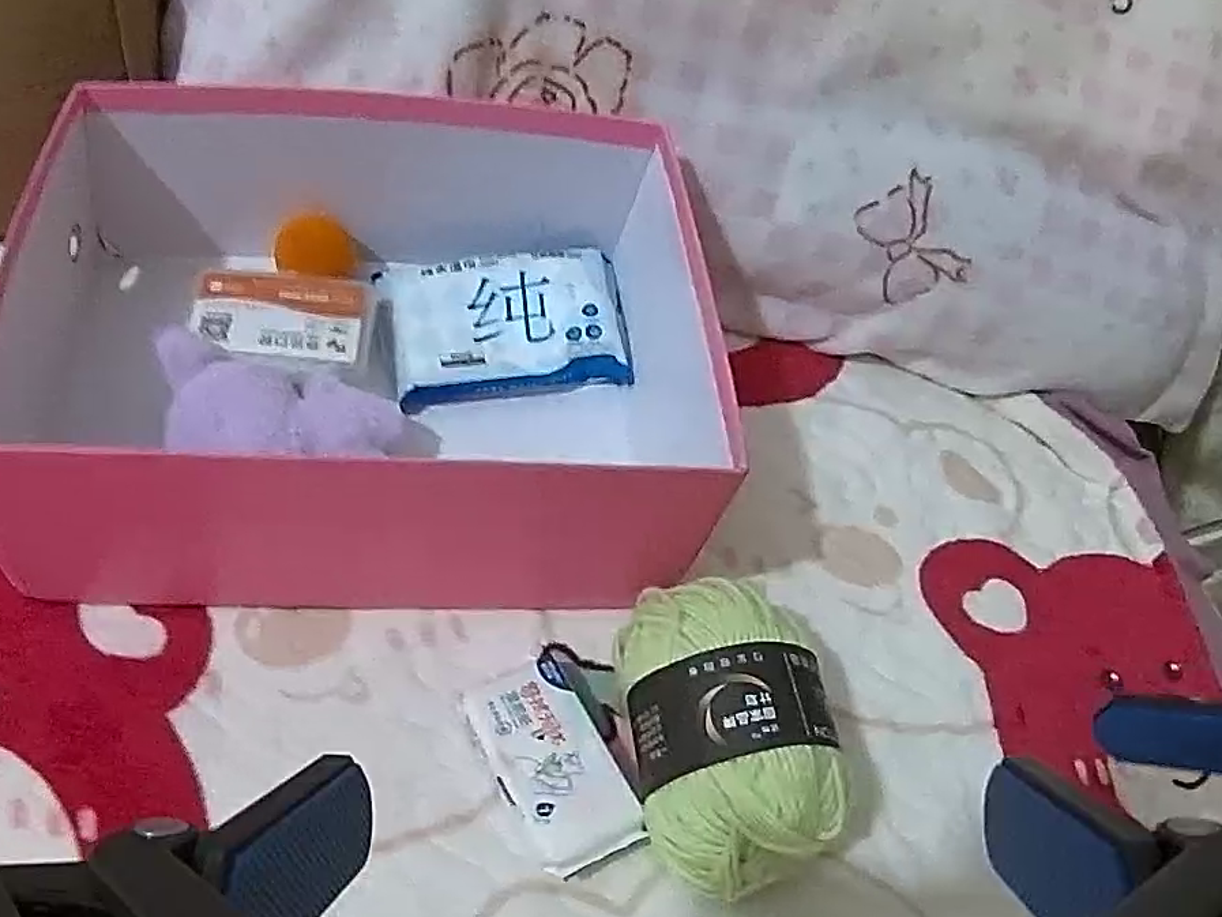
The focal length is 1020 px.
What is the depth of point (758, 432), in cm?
51.5
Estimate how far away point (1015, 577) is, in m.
0.514
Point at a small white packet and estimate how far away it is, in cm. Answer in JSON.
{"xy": [555, 766], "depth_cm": 37.6}
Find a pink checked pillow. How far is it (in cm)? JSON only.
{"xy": [792, 33], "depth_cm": 45.9}
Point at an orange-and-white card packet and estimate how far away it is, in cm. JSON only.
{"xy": [282, 324], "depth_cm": 42.6}
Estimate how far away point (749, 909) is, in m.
0.383
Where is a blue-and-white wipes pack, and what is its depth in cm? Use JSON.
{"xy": [514, 329], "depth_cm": 48.0}
